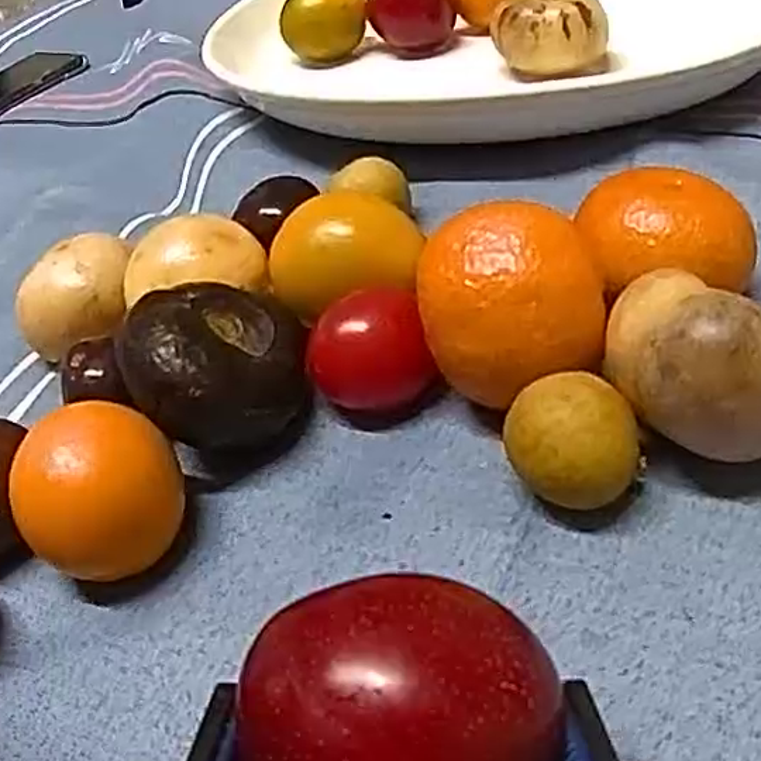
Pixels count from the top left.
**Question:** Which direction should the large tan fruit @ column 719, row 378 be nudged, left or right, to bring it sideways toward the small orange @ column 508, row 282 in the picture?
**Answer:** left

**Question:** From the camera's view, can you rule out the large tan fruit @ column 719, row 378 being to the left of the small orange @ column 508, row 282?
**Answer:** yes

